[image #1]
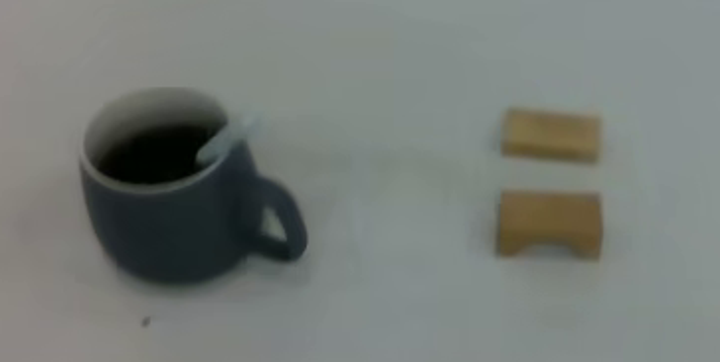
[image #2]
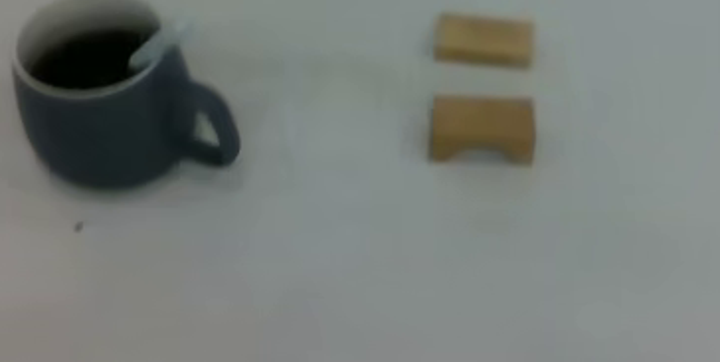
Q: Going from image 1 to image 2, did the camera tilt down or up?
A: down
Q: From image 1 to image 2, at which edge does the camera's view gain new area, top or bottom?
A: bottom
